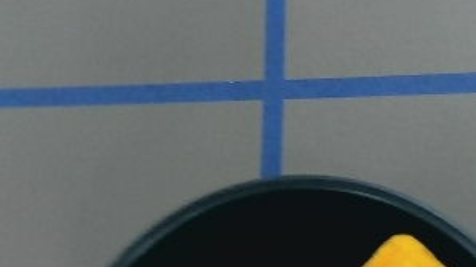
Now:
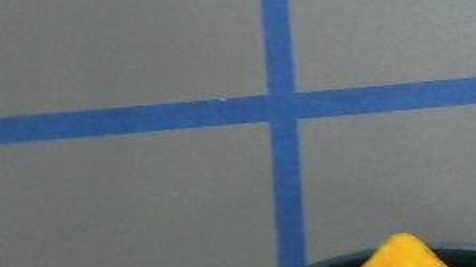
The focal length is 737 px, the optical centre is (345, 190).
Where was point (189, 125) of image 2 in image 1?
[205, 100]
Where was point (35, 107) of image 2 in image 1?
[98, 82]
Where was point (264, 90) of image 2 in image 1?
[261, 76]
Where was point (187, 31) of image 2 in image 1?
[211, 30]
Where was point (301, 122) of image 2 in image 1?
[288, 102]
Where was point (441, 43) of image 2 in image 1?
[399, 48]
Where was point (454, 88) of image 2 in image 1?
[405, 83]
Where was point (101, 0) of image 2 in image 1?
[151, 5]
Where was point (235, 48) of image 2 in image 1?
[244, 45]
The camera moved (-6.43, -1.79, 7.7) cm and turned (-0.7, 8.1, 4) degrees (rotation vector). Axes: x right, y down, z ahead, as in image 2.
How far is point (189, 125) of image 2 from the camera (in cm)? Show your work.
In image 1: (205, 100)
Lens distortion: small
Corrected for the turn = (205, 100) rotated by (0.7, -8.1, -4) degrees = (86, 101)
Parallax in x = 86 - 189 = -103 px
Pixels from centre = 86 - 345 = -259 px
Depth = (focal length * move right - pixels from centre * move ahead) / parallax = (737 * (-6.43) - (-259) * 7.7) / (-103) = (-4738.91 - (-1994.3)) / (-103) = -2744.61 / (-103) = 26.6 cm
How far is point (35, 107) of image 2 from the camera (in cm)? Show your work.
In image 1: (98, 82)
Lens distortion: small
Corrected for the turn = (98, 82) rotated by (0.7, -8.1, -4) degrees = (-33, 88)
Parallax in x = -33 - 35 = -68 px
Pixels from centre = -33 - 345 = -378 px
Depth = (focal length * move right - pixels from centre * move ahead) / parallax = (737 * (-6.43) - (-378) * 7.7) / (-68) = (-4738.91 - (-2910.6)) / (-68) = -1828.31 / (-68) = 26.9 cm
